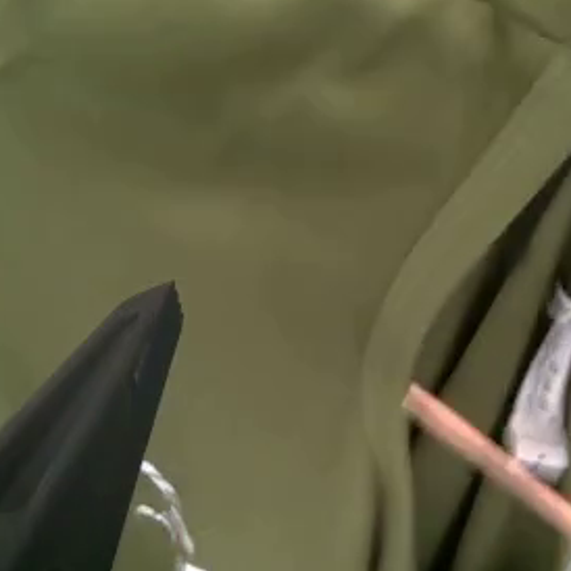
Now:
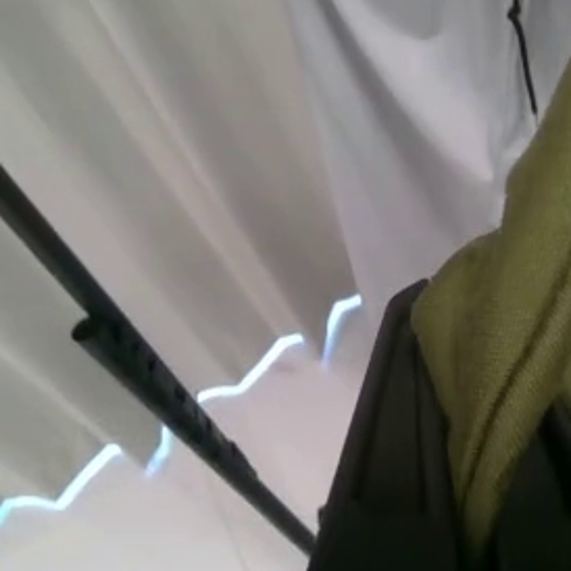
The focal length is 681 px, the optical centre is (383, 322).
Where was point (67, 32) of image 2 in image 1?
out of view
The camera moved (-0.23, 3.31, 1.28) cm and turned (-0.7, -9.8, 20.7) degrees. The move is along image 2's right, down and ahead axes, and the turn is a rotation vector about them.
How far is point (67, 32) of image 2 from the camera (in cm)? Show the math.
Same point in image 1: out of view, so can't triangulate
Depth ≈ 93.1 cm
